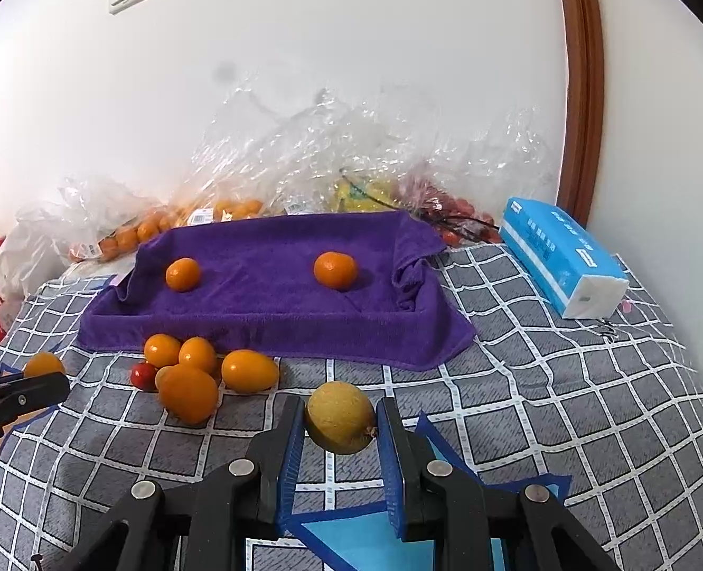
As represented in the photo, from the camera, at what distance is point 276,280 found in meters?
0.342

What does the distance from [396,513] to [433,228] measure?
1.149ft

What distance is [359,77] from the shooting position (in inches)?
17.66

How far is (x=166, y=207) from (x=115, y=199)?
0.118 meters

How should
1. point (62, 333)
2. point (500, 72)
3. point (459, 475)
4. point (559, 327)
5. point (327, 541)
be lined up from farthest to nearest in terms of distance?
1. point (500, 72)
2. point (62, 333)
3. point (559, 327)
4. point (327, 541)
5. point (459, 475)

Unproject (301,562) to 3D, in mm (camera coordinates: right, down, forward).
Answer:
(-24, 136, 116)

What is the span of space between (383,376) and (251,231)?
278 millimetres

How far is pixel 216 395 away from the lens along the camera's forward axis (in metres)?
0.201

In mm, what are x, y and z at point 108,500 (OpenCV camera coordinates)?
(-158, 133, 130)

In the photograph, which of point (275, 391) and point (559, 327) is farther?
point (559, 327)

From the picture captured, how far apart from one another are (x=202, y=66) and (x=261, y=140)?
19.1 centimetres

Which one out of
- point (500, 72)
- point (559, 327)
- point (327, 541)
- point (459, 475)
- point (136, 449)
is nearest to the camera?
point (459, 475)

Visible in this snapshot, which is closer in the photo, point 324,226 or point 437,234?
point 437,234

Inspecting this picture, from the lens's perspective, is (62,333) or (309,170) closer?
(62,333)

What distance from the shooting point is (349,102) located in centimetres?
47.0

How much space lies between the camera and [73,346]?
253 mm

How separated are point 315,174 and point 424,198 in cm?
15.3

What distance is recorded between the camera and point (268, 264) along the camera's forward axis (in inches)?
14.61

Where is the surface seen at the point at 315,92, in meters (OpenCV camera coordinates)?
(-0.055, -0.316, 0.460)

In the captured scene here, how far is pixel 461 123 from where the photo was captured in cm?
48.5

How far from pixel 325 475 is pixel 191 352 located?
0.456 ft

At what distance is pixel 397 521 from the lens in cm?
6.1

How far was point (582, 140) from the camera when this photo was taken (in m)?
0.446
